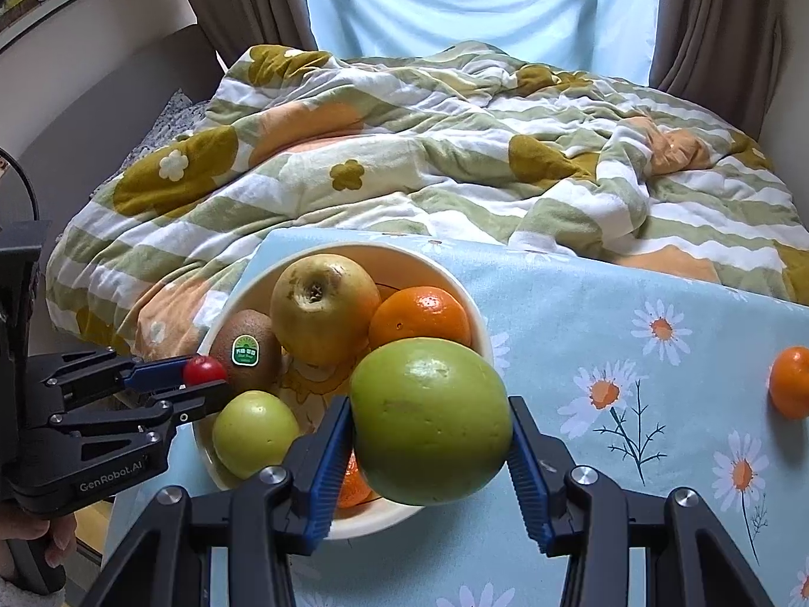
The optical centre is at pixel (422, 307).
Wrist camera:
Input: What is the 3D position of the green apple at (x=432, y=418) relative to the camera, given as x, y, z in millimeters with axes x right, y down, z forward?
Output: (2, 26, 87)
